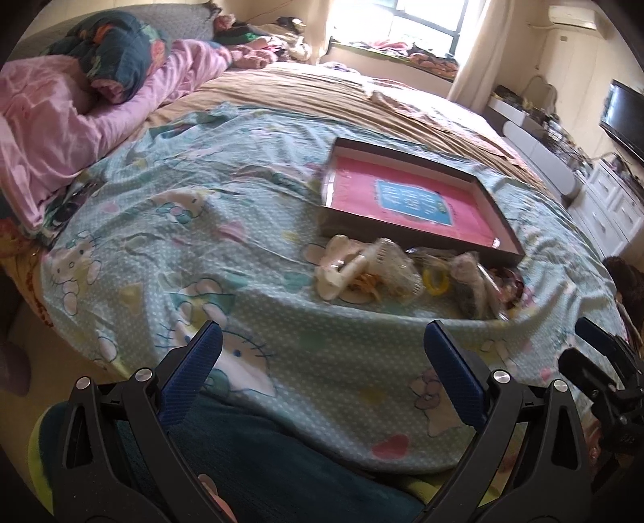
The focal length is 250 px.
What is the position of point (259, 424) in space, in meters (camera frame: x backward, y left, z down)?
(-0.142, 0.044, 0.118)

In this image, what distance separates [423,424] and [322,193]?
267 mm

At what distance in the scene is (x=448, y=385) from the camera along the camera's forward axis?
80 millimetres

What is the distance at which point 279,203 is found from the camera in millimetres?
307

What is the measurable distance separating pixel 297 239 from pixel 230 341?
0.431 ft

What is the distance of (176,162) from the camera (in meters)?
0.349

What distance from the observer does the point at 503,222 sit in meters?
0.332

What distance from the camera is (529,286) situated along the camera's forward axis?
0.284 meters

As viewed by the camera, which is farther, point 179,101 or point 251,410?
point 179,101

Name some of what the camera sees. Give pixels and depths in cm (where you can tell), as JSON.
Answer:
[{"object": "shallow dark box", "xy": [407, 235], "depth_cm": 26.4}, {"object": "yellow ring", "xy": [436, 280]}, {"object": "wall TV", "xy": [624, 117]}]

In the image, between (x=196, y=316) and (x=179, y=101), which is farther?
(x=179, y=101)

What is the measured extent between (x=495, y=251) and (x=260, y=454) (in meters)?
0.332

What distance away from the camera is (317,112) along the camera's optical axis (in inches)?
24.29

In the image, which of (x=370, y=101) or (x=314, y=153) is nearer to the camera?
(x=314, y=153)

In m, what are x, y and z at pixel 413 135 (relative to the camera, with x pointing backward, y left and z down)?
(-0.615, -0.264, -0.348)

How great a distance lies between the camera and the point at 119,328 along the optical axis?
0.545 feet

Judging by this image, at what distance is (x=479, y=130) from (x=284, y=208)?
1228 mm

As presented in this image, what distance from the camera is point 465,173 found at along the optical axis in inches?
16.47
